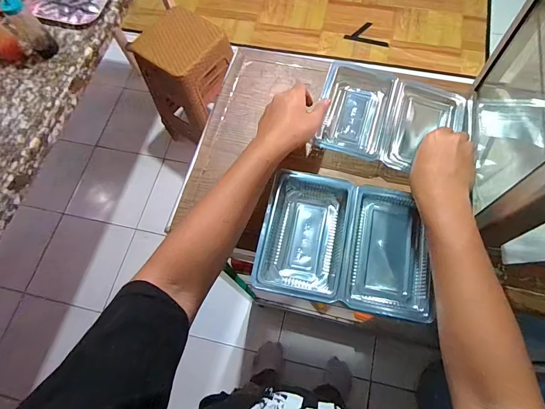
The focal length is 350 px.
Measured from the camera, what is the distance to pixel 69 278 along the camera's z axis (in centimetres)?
192.2

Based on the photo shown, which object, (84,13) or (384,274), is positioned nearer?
(384,274)

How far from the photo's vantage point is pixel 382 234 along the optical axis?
50.3cm

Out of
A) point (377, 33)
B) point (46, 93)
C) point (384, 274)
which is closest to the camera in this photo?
point (384, 274)

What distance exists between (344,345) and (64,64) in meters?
1.466

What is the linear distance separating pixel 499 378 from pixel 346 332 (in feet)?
3.977

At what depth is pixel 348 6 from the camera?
2172 millimetres

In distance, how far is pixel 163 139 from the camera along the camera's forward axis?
189.0cm

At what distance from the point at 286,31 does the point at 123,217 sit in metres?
1.457

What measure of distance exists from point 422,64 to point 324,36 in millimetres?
607

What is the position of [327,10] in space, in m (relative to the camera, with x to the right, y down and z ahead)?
(0.350, -1.233, 2.173)

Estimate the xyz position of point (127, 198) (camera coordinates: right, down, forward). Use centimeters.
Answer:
(-76.8, -3.1, 188.2)

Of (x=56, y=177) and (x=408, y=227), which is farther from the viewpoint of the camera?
(x=56, y=177)

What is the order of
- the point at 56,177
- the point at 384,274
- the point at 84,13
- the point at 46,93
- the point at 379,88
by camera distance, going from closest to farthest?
the point at 384,274, the point at 379,88, the point at 46,93, the point at 84,13, the point at 56,177

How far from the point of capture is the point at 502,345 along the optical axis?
1.113 feet

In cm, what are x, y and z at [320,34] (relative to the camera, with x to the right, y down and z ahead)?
(29.5, -104.0, 209.9)

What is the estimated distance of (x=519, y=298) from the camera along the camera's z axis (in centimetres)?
48.8

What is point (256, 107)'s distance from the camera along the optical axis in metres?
0.648

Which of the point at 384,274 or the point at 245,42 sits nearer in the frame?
the point at 384,274

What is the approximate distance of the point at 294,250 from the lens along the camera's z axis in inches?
20.40

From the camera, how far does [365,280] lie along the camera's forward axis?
0.475 meters

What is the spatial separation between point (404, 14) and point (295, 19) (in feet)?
2.228

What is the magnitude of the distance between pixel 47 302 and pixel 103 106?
108.7cm
